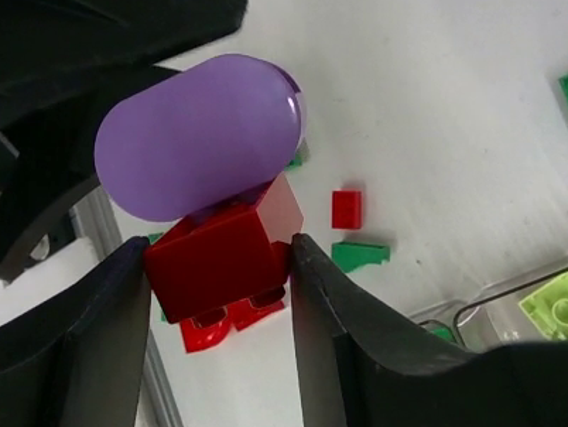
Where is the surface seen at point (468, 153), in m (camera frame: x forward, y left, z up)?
(0.323, -0.104, 0.034)

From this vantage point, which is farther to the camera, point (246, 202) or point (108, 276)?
point (246, 202)

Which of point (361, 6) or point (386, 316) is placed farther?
point (361, 6)

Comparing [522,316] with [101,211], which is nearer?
[522,316]

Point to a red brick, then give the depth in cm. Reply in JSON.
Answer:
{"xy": [218, 258], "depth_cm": 13.6}

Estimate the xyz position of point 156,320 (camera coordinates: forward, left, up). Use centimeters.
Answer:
(43.4, 10.0, -8.3)

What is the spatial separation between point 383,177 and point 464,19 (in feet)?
0.336

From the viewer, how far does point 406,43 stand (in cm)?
33.7

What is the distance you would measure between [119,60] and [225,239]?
0.063 m

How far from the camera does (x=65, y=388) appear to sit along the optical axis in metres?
0.071

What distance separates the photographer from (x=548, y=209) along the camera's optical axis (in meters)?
0.305

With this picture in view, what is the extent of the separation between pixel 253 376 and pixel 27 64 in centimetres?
29.4

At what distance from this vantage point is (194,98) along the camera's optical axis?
0.155 meters

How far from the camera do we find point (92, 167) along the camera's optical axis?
0.214 meters

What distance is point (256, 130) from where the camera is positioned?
6.09 inches

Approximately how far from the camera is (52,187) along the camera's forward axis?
0.212 meters

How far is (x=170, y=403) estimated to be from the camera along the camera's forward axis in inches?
16.98

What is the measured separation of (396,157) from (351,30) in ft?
0.286
